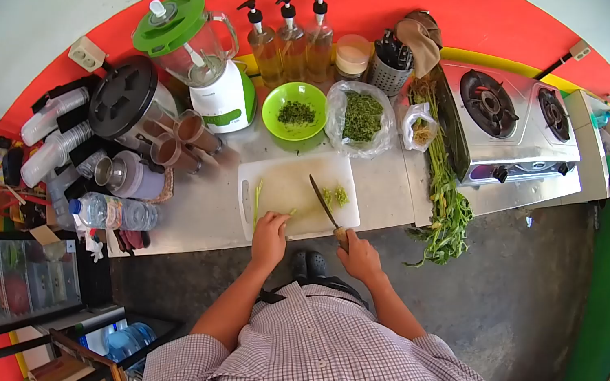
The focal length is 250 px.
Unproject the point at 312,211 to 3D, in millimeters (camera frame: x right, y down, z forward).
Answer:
(20, 54, 641)

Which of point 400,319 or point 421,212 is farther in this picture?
point 421,212

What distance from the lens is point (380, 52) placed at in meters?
0.54

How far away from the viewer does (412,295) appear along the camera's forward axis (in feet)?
4.31

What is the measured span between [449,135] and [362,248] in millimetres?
425

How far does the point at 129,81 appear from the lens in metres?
0.43

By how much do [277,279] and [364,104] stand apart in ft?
3.50

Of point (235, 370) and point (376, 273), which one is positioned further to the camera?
point (376, 273)

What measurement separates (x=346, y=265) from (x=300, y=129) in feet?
1.23

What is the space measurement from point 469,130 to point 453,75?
6.72 inches

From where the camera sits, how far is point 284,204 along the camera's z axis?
0.64 m

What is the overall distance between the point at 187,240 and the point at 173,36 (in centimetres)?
54.3

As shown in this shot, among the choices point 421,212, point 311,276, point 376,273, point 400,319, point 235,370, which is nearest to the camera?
point 235,370

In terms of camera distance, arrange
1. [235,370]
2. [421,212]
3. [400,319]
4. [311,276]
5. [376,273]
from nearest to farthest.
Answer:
[235,370]
[400,319]
[376,273]
[421,212]
[311,276]

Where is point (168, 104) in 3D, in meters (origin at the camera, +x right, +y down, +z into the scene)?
(-0.352, -0.230, 0.555)

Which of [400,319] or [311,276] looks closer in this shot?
[400,319]

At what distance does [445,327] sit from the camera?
4.010 ft

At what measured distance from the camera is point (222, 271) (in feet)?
4.50

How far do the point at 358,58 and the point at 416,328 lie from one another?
2.123ft

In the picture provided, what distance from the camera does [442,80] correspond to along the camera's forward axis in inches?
23.73

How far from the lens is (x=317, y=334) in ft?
0.99

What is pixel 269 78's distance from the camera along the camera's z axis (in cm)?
66.5

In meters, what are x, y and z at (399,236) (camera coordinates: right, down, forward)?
(0.528, 0.249, 1.307)
